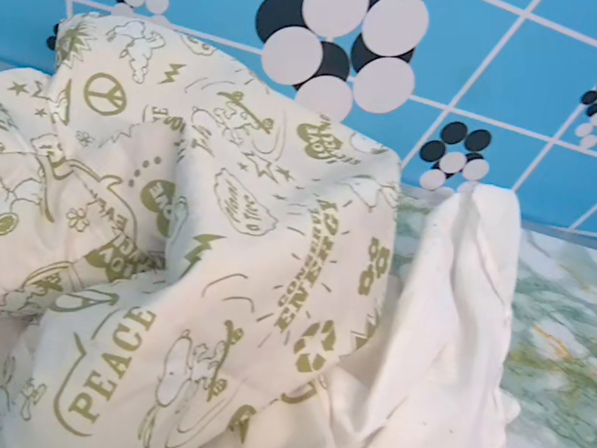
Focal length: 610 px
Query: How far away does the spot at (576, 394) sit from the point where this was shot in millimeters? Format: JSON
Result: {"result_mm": 558}
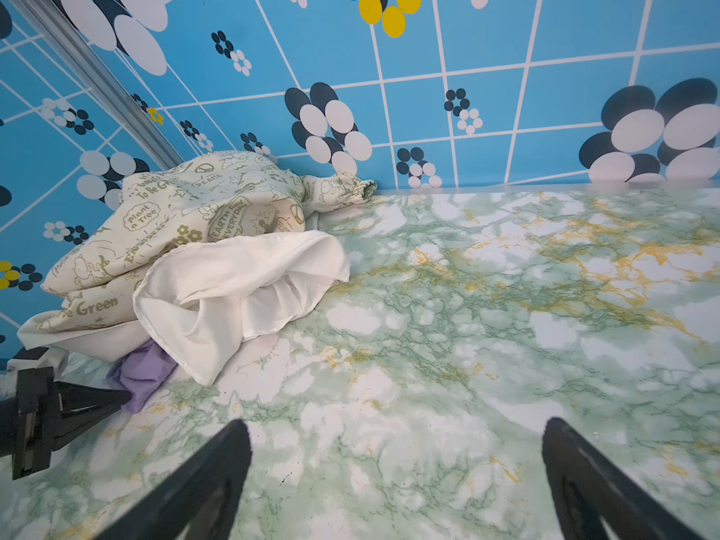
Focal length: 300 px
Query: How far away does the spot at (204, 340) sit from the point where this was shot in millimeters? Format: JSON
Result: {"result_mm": 420}
